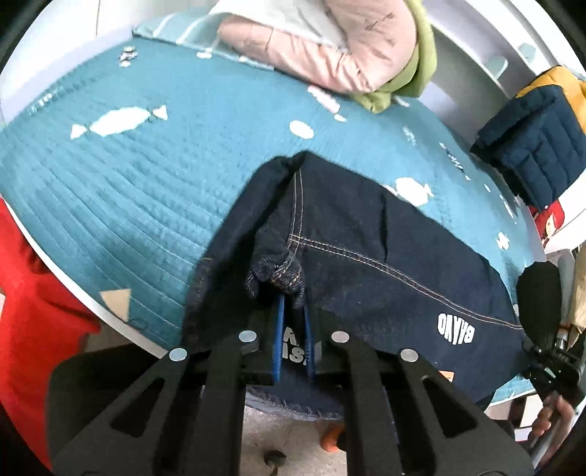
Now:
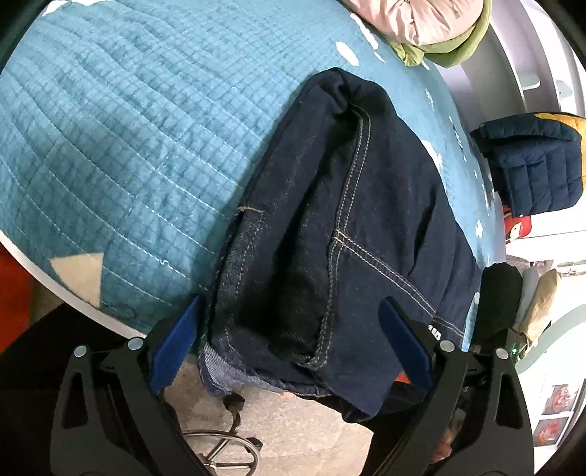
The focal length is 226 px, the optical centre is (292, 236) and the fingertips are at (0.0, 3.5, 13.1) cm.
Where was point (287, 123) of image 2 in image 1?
[236, 205]
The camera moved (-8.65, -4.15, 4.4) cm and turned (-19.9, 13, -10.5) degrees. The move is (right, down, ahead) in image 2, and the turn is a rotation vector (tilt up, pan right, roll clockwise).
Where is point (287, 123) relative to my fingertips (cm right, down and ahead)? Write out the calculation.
Same point in image 1: (236, 205)
Lens distortion: small
Corrected for the turn = (236, 205) rotated by (19.9, -13, 10.5) degrees = (182, 92)
Disparity in x = 182 - 287 = -105 px
Pixels from centre = 182 - 292 = -110 px
Depth = (focal length * move right - pixels from centre * move ahead) / disparity = (226 * (-8.65) - (-110) * 4.4) / (-105) = (-1954.9 - (-484)) / (-105) = -1470.9 / (-105) = 14.0 cm
Right of the camera ~ -0.3 cm
Down from the camera ~ -7.7 cm
Offset = (right, down, depth) - fingertips = (-0.3, -7.7, 14.0) - (0.0, 3.5, 13.1) = (-0.3, -11.2, 0.9) cm
If I closed now, would that point be between the fingertips? no
